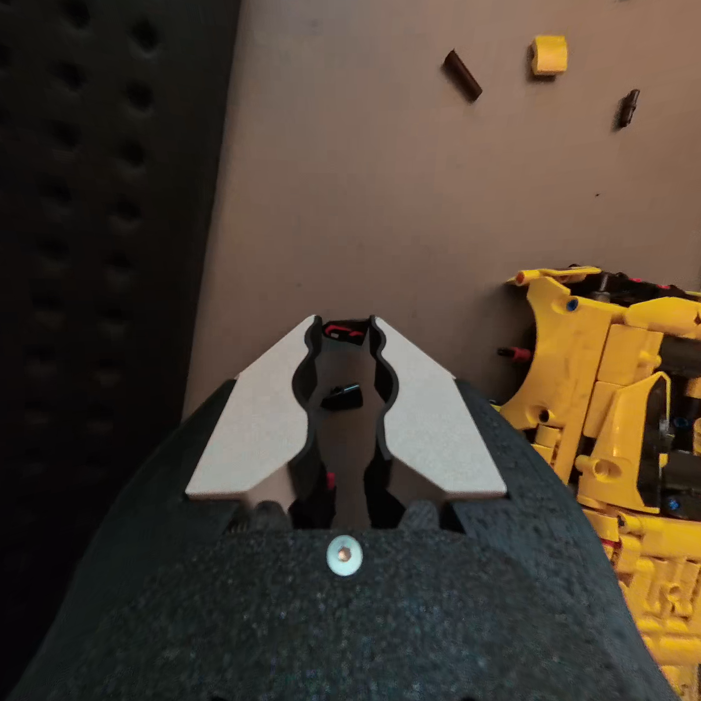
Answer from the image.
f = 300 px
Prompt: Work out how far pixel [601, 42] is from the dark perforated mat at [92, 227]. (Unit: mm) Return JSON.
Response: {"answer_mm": 262}

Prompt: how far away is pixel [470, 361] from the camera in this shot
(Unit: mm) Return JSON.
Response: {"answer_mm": 168}

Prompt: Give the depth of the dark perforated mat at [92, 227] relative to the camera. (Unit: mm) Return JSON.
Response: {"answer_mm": 118}

